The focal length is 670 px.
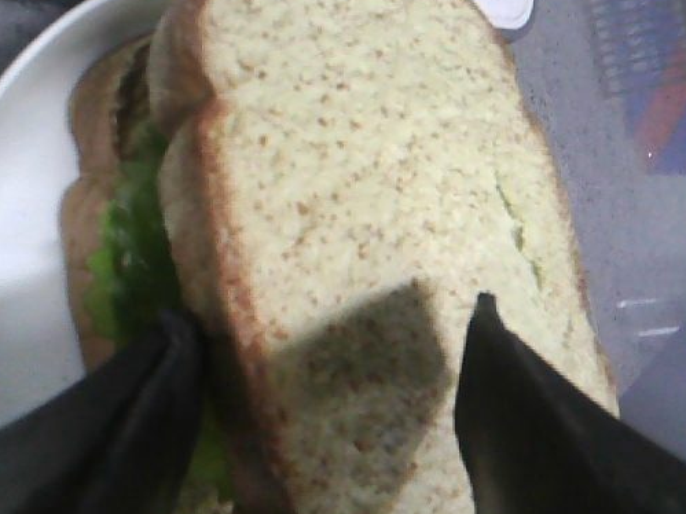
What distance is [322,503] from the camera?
0.118 metres

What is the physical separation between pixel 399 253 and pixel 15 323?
0.079m

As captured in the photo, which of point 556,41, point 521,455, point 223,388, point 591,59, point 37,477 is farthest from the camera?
point 591,59

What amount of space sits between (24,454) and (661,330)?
1.441 ft

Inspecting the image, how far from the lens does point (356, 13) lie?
0.139 meters

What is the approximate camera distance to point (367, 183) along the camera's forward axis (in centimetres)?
13.0

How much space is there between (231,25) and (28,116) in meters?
0.049

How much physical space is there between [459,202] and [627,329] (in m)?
0.294

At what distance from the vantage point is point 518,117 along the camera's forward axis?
16.0cm

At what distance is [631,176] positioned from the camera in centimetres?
43.5

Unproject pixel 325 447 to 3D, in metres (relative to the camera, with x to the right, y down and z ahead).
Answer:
(-0.003, 0.033, 0.119)

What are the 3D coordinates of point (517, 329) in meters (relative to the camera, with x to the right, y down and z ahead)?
(0.038, 0.015, 0.147)

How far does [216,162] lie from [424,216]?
0.147ft

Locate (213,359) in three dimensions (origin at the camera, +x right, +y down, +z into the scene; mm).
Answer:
(-22, 17, 118)

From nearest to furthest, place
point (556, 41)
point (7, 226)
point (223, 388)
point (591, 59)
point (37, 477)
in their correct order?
1. point (37, 477)
2. point (223, 388)
3. point (7, 226)
4. point (556, 41)
5. point (591, 59)

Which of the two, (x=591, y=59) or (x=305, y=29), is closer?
(x=305, y=29)

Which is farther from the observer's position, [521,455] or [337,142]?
[337,142]

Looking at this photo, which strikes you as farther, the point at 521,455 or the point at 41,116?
the point at 41,116

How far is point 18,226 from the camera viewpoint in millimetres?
140

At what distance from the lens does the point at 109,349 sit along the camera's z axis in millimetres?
136

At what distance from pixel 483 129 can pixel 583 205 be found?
0.240 metres

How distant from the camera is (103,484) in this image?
0.264 ft

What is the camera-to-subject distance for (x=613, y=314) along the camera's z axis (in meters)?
0.382
